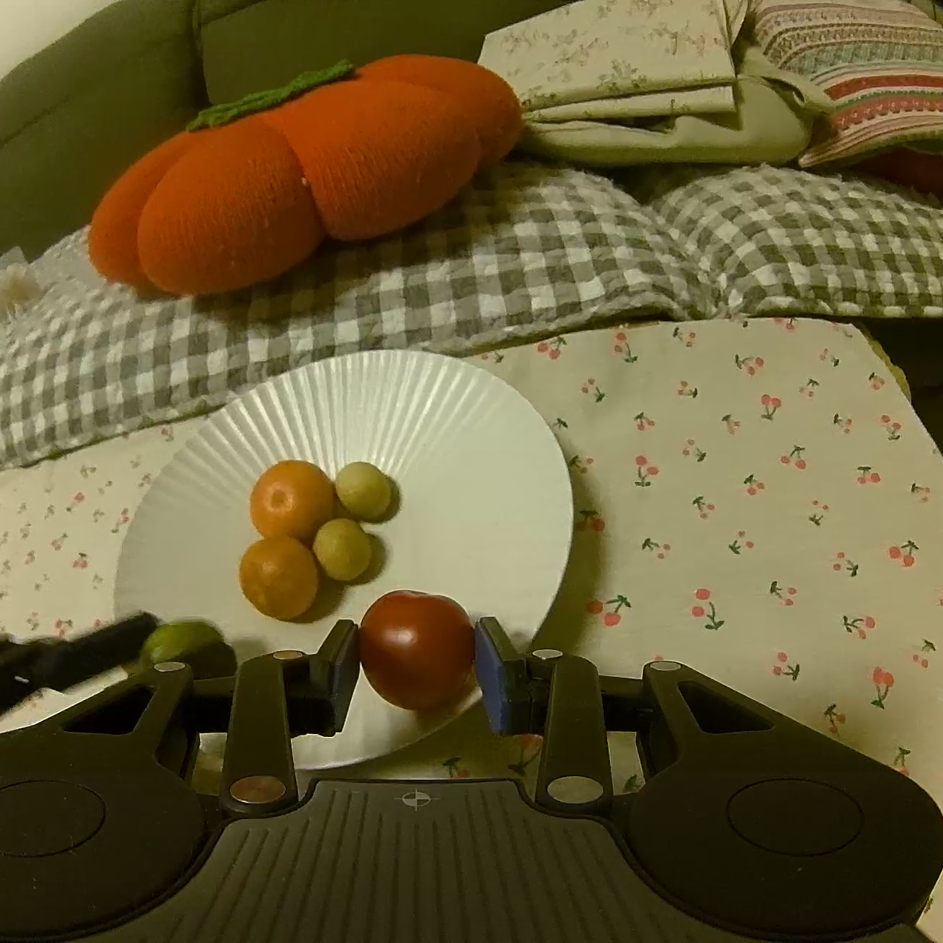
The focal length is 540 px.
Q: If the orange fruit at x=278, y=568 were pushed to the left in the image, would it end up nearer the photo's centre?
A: No.
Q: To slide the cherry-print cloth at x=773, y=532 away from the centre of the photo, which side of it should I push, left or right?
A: Left.
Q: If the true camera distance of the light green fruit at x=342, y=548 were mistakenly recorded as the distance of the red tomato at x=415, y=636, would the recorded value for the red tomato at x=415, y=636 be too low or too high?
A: Too high.
